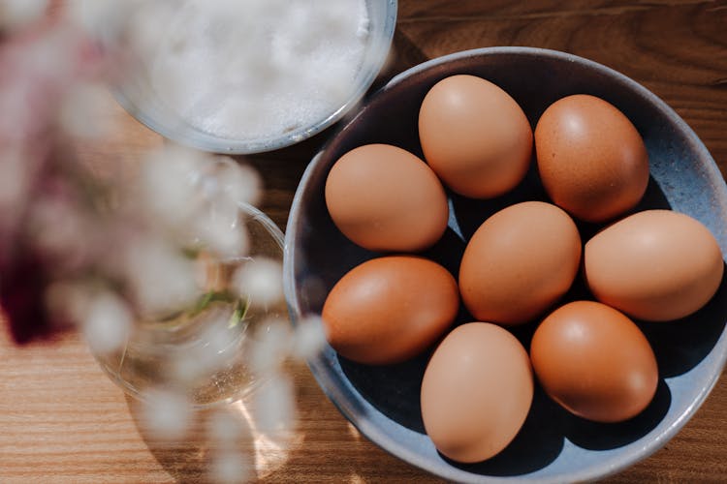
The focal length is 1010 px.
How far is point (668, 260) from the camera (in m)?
0.39
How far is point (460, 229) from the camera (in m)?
0.46
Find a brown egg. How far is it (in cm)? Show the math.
Pixel: (476, 392)
Opposite edges: (460, 461), (491, 324)
Span in the image = sqrt((491 - 460)^2 + (461 - 324)^2) = 140 px
True span: about 5.5 cm
Depth = focal length * true span / span in the image = 1010 * 5.5 / 140 = 39.7 cm
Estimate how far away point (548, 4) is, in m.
0.48
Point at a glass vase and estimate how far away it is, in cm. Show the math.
Pixel: (203, 334)
Opposite edges: (141, 398), (282, 235)
Span in the image = sqrt((282 - 141)^2 + (398 - 235)^2) = 216 px
True span: about 9.7 cm
Depth = focal length * true span / span in the image = 1010 * 9.7 / 216 = 45.4 cm
